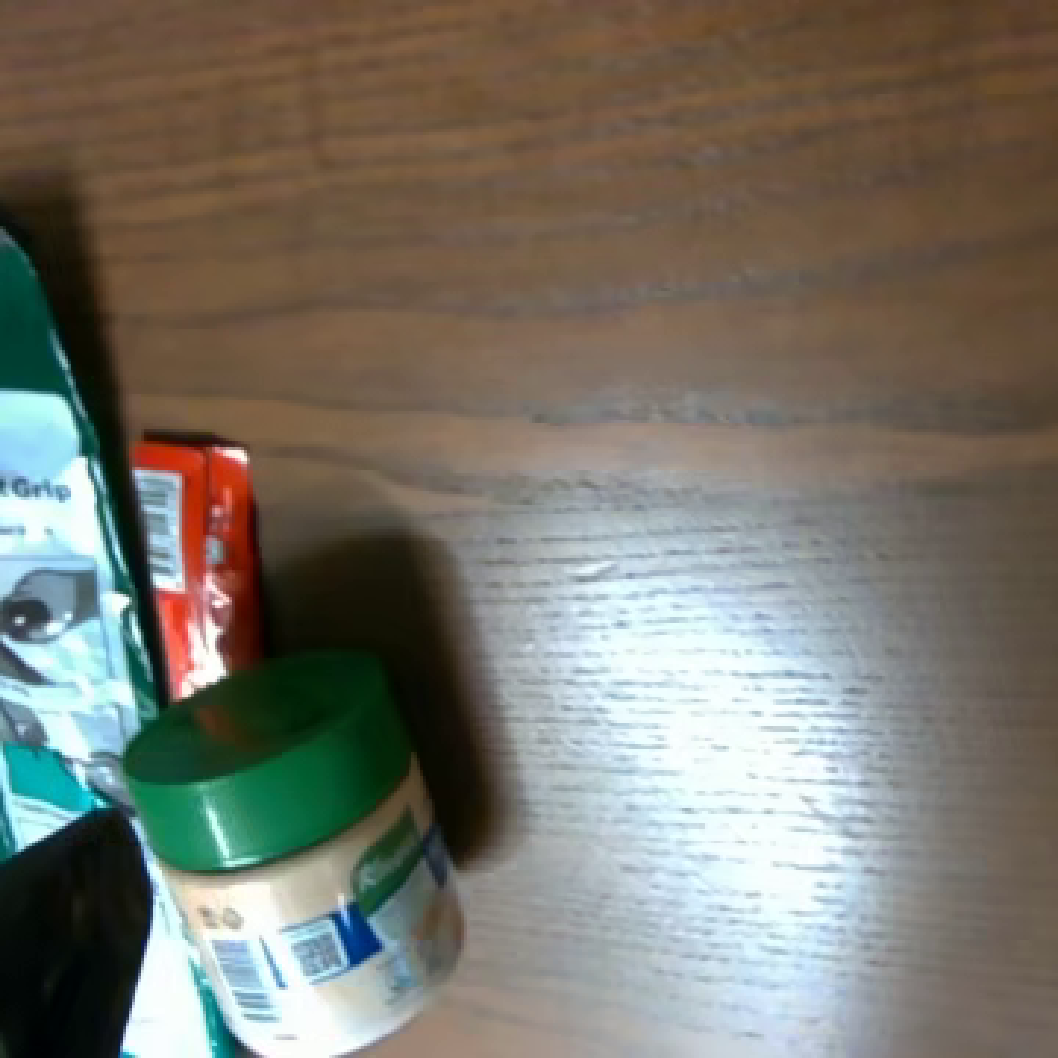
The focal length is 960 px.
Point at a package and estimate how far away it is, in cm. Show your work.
Position in the image: (189, 474)
Opposite edges: (150, 571), (258, 556)
Span in the image = √((258 − 150)² + (571 − 556)²) = 109 px
Physical span ≈ 3.1 cm
Distance from the camera = focal length × physical span / span in the image = 960 × 3.1 / 109 = 27.3 cm
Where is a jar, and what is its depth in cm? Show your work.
Position in the image: (274, 777)
Opposite edges: (181, 907), (429, 808)
Span in the image = √((429 − 181)² + (907 − 808)²) = 267 px
Physical span ≈ 6.0 cm
Distance from the camera = focal length × physical span / span in the image = 960 × 6.0 / 267 = 21.6 cm
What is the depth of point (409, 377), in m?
0.231
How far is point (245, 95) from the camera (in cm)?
21.8
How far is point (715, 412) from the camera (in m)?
0.214
